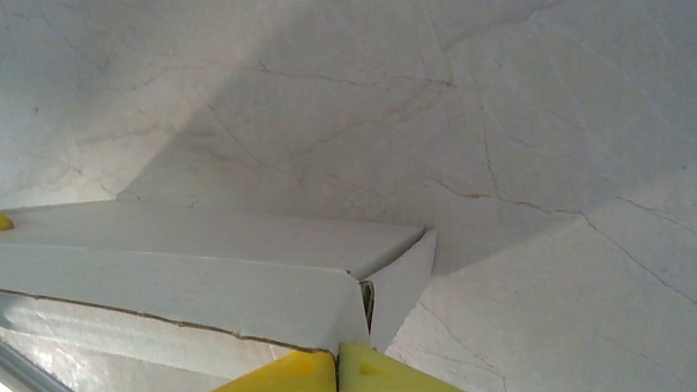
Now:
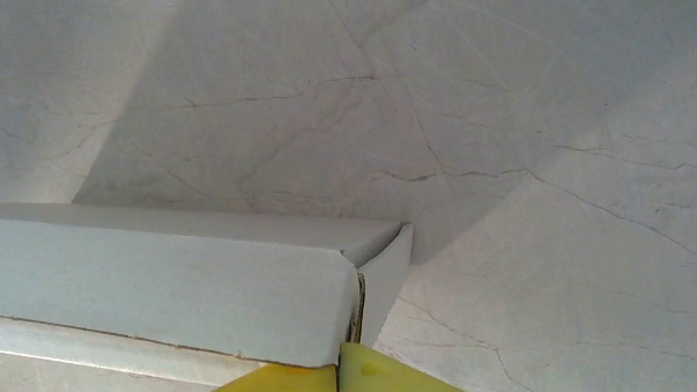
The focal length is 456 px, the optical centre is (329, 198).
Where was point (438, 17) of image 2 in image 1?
[533, 39]
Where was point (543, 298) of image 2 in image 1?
[564, 342]
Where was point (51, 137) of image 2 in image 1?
[122, 68]
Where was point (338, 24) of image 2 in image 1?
[427, 23]
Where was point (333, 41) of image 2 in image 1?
[419, 38]
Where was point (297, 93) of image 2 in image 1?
[370, 82]
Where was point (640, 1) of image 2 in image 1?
out of view
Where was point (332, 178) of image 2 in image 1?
[384, 174]
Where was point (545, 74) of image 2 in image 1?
[628, 123]
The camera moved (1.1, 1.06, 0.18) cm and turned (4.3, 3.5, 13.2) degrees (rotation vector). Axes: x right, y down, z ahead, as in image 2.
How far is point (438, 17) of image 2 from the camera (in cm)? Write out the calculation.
Match in image 1: (533, 39)
Lens distortion: small
With the camera's turn undone = (533, 39) rotated by (-4.3, -3.5, -13.2) degrees = (460, 42)
Shift in y = 42 − 17 = 25 px
Pixels from centre = 42 − 198 = -156 px
Depth = (focal length × move down − pixels from centre × move ahead) / shift = (456 × 1.06 − (-156) × 0.18) / 25 = (483.36 − (-28.08)) / 25 = 511.44 / 25 = 20.5 cm
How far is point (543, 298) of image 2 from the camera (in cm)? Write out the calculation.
Match in image 1: (564, 342)
Lens distortion: small
With the camera's turn undone = (564, 342) rotated by (-4.3, -3.5, -13.2) degrees = (565, 321)
Shift in y = 321 − 298 = 23 px
Pixels from centre = 321 − 198 = 123 px
Depth = (focal length × move down − pixels from centre × move ahead) / shift = (456 × 1.06 − 123 × 0.18) / 23 = (483.36 − 22.14) / 23 = 461.22 / 23 = 20.1 cm
